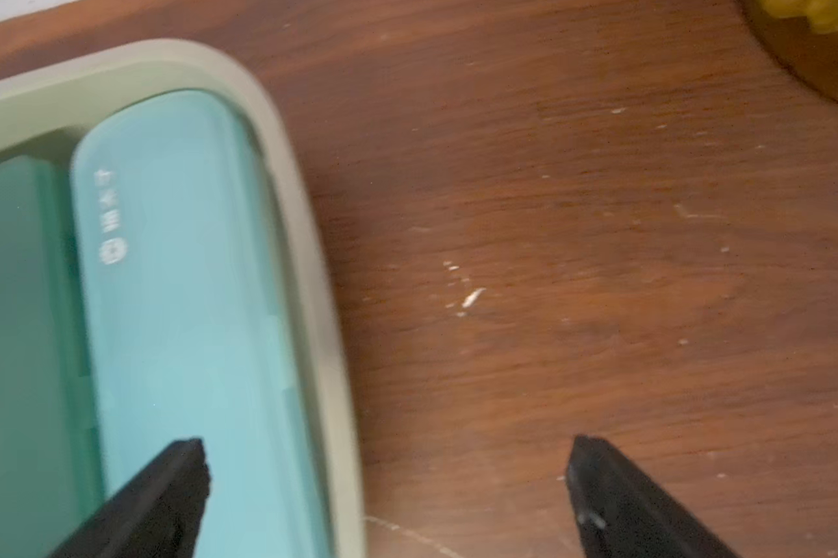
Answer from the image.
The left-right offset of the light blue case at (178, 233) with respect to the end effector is 8 centimetres left.
